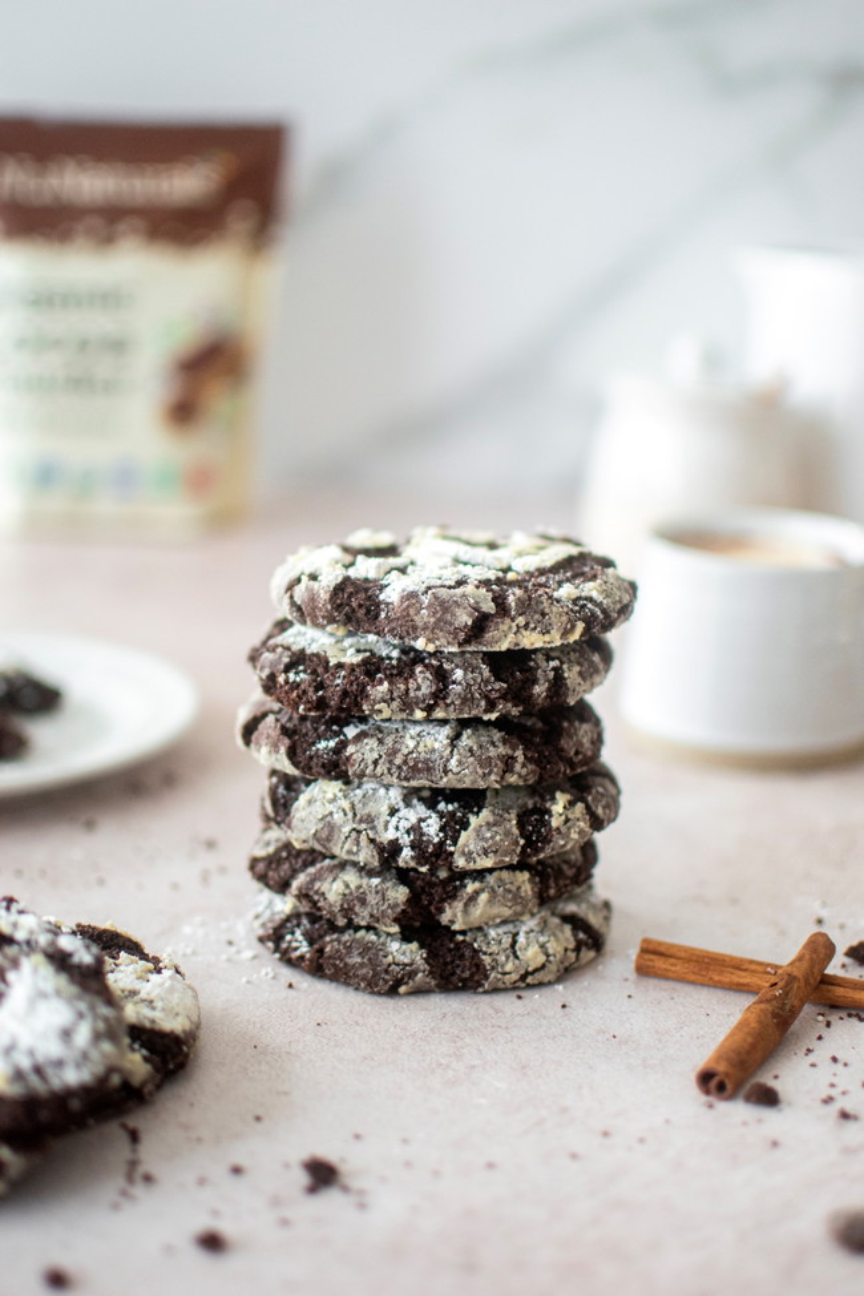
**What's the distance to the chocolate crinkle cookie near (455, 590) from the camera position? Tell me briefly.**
The camera is separated from the chocolate crinkle cookie near (455, 590) by 439 millimeters.

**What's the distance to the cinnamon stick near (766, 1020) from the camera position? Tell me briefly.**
The camera is separated from the cinnamon stick near (766, 1020) by 436 millimeters.

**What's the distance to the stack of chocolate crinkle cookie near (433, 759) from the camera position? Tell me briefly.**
The camera is separated from the stack of chocolate crinkle cookie near (433, 759) by 441 millimeters.

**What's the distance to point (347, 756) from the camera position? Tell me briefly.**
The camera is separated from point (347, 756) by 445 millimeters.

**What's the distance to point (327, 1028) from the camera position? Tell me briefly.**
The camera is separated from point (327, 1028) by 442 millimeters.

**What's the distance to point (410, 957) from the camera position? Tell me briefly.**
The camera is separated from point (410, 957) by 453 millimeters.

